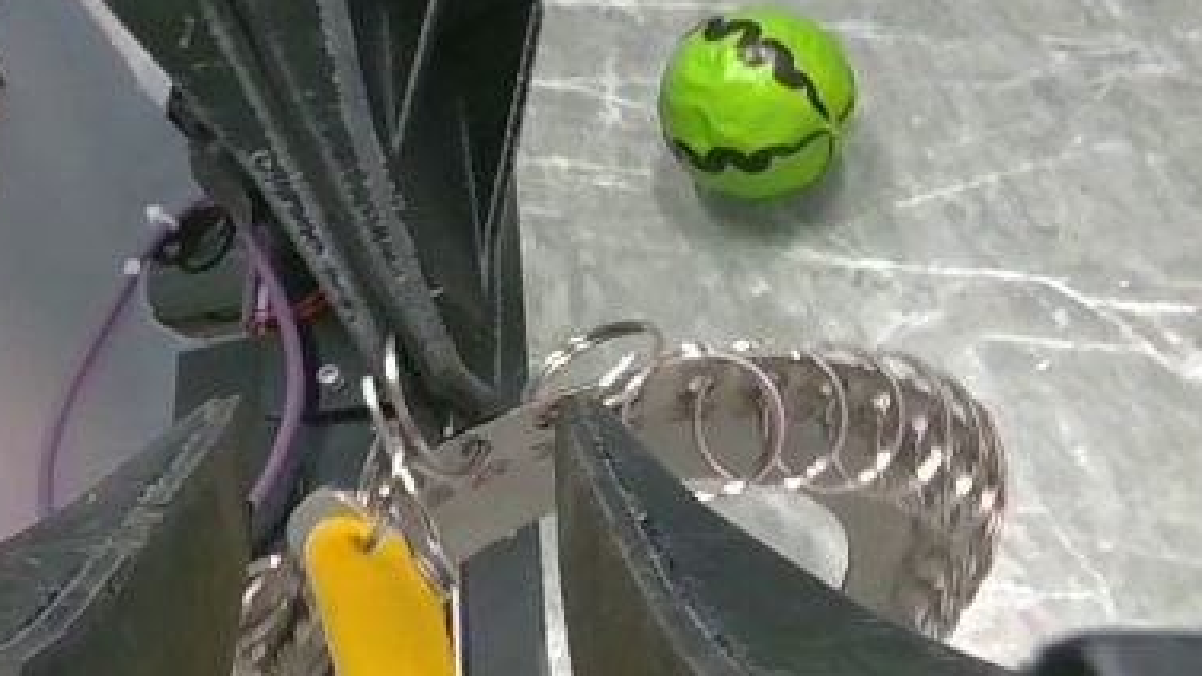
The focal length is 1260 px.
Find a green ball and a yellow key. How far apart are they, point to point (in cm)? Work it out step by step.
Green ball: pixel (760, 84), depth ~ 50.9 cm
Yellow key: pixel (377, 607), depth ~ 17.3 cm
Offset across the image ~ 18.4 cm
Depth offset = 50.9 - 17.3 = 33.6 cm
Distance = sqrt(offset across the image**2 + depth offset**2) = sqrt(18.4**2 + 33.6**2) = 38.3 cm
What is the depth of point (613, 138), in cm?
61.1
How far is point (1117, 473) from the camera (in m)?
0.460
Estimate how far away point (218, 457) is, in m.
0.127
